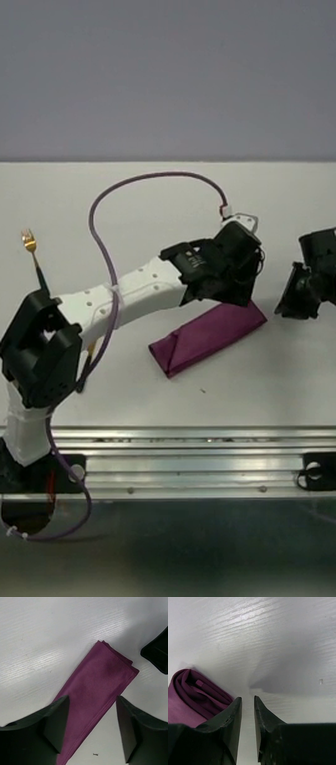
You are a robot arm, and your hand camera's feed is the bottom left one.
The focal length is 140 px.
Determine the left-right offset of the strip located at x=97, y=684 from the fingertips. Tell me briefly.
I'd say 0.5 cm to the right.
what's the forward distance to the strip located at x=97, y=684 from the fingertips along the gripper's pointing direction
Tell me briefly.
7.1 cm.
